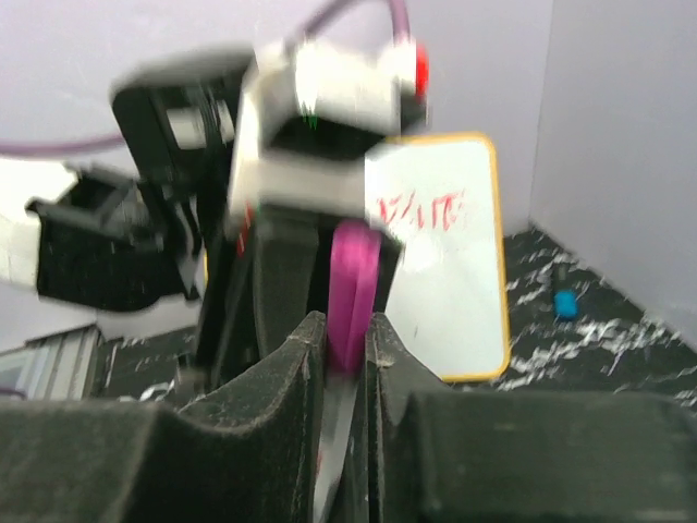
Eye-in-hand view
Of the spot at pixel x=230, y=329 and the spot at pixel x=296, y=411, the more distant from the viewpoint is the spot at pixel x=230, y=329.
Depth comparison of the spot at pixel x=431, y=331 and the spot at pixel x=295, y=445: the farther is the spot at pixel x=431, y=331.
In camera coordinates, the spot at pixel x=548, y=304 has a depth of 63 cm.
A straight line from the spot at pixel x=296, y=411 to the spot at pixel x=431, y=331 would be 46 cm long.
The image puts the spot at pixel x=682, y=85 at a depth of 50 cm.
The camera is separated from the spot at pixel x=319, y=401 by 12 cm.
